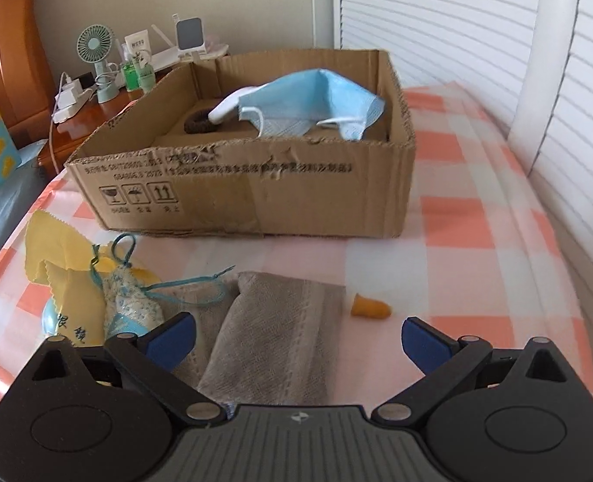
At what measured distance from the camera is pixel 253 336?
0.162 metres

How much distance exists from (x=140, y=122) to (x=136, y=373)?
30.1 centimetres

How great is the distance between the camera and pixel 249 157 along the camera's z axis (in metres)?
0.182

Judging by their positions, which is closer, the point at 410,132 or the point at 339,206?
the point at 410,132

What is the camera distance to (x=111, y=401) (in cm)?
5.1

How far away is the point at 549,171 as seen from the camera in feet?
0.908

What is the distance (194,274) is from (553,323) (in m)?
0.254

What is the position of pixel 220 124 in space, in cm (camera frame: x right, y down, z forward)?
(-8.3, -12.5, 32.8)

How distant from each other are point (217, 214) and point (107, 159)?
9.0 cm

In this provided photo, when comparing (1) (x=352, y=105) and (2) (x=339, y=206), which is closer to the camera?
(2) (x=339, y=206)

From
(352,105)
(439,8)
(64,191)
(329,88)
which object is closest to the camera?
(352,105)

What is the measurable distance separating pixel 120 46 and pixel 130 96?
26.7 cm

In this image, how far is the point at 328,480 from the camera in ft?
0.124

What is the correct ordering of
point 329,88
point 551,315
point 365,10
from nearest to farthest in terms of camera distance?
point 551,315 → point 329,88 → point 365,10

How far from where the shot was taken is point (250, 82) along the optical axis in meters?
0.382

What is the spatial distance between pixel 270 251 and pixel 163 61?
0.771 m

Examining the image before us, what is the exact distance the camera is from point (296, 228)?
0.732ft

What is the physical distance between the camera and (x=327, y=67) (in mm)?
356

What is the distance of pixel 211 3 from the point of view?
2.422 ft

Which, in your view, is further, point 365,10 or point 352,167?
point 365,10

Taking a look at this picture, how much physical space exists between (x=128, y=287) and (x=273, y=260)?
0.099 metres

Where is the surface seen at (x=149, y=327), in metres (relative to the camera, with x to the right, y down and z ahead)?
(-0.078, 0.046, 0.155)

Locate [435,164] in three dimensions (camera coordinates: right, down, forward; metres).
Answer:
(0.133, -0.073, 0.283)
